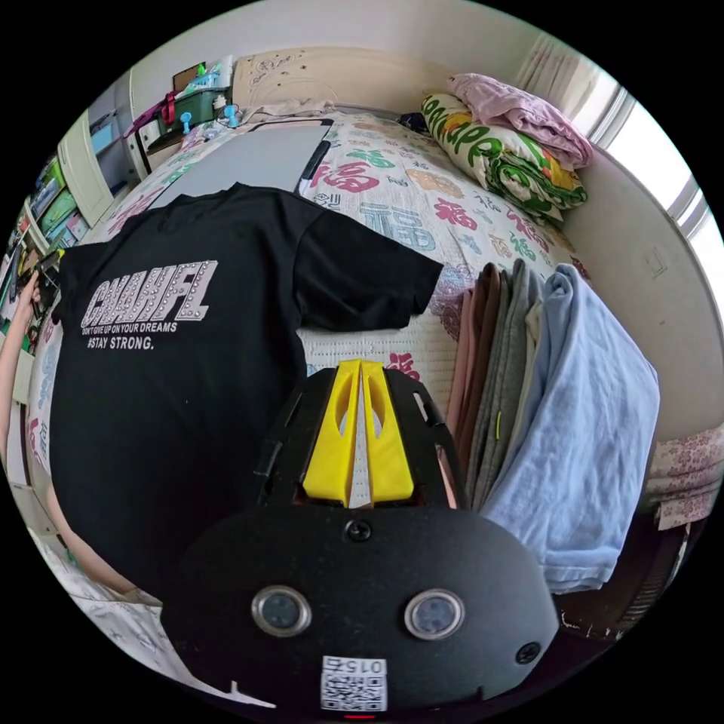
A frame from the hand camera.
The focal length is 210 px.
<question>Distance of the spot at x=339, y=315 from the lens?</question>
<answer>Roughly 10.5 in</answer>
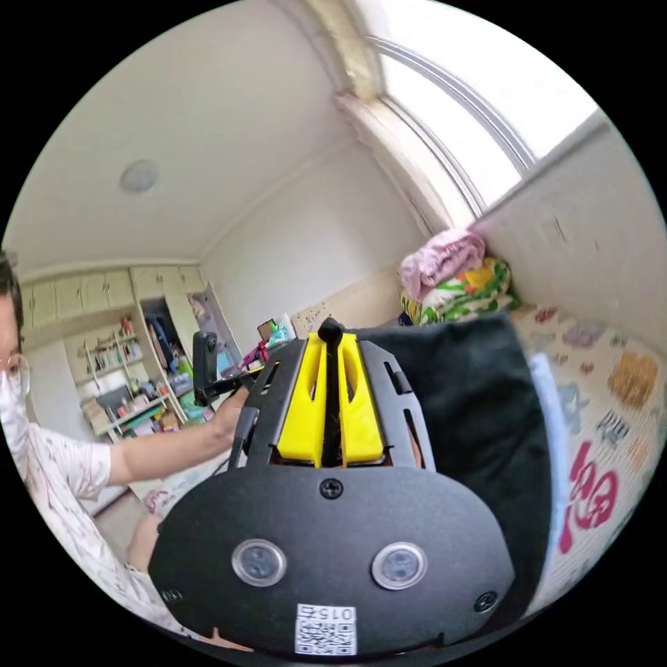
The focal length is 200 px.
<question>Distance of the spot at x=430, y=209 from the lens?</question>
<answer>Roughly 54.7 in</answer>
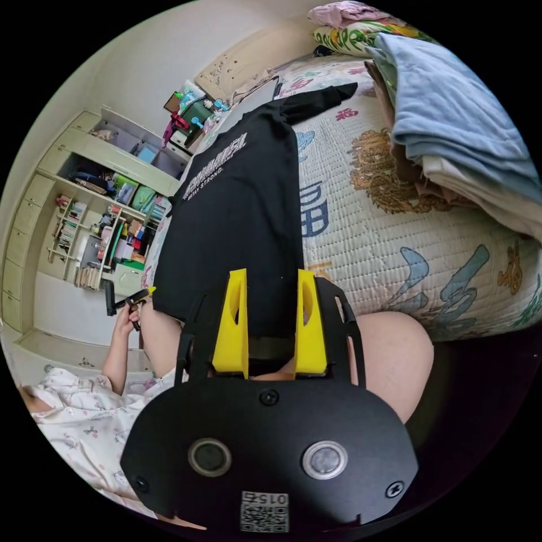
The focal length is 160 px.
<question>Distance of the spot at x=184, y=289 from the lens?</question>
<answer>Roughly 13.1 in</answer>
